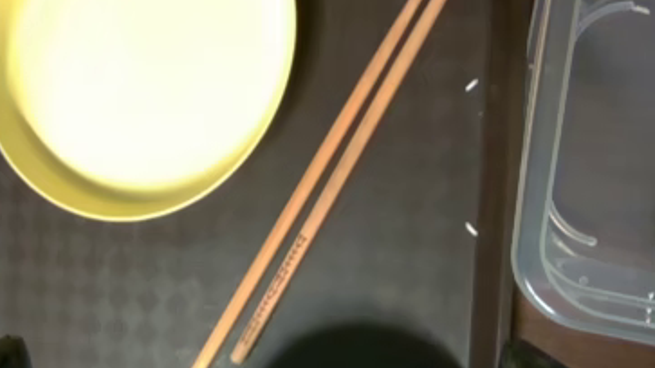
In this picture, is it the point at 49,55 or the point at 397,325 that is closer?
the point at 397,325

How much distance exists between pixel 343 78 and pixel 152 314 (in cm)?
15.7

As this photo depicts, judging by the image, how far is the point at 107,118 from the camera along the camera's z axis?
30.7 cm

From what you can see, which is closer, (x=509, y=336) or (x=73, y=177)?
(x=509, y=336)

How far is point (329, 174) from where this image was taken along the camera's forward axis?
11.09 inches

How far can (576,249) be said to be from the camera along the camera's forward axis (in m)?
0.257

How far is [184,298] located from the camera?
298 millimetres

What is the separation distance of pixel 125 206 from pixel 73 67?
0.281 ft

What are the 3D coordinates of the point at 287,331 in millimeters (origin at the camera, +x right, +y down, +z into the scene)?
(-20, 72, 287)

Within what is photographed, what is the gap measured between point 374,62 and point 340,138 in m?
0.038

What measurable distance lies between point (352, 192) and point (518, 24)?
0.339 feet

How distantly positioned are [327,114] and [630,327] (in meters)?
0.158

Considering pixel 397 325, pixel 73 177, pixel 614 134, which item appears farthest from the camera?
pixel 73 177

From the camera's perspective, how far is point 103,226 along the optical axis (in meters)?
0.308

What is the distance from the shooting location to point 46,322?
31.6 cm

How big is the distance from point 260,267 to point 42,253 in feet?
0.432

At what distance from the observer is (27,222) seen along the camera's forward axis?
318 mm

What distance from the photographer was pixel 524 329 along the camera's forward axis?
268 millimetres

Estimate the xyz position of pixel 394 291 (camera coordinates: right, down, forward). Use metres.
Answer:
(0.030, 0.049, 0.276)

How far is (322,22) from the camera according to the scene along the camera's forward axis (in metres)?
0.283

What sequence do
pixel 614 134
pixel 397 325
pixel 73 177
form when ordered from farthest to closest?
pixel 73 177, pixel 397 325, pixel 614 134

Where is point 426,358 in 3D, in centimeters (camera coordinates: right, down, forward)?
(4.4, 7.9, 27.3)

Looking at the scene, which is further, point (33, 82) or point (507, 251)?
point (33, 82)
